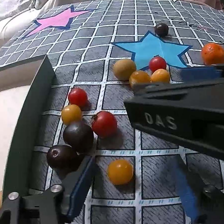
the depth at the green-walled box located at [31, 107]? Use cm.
Somewhere near 14.4 cm.
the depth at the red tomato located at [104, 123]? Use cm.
Somewhere near 12.6 cm.
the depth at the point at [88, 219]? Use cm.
Somewhere near 9.7 cm.
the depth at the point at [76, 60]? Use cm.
Somewhere near 21.7 cm.
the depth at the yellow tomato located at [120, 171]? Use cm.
Somewhere near 10.5 cm.
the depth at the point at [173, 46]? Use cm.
Somewhere near 22.0 cm.
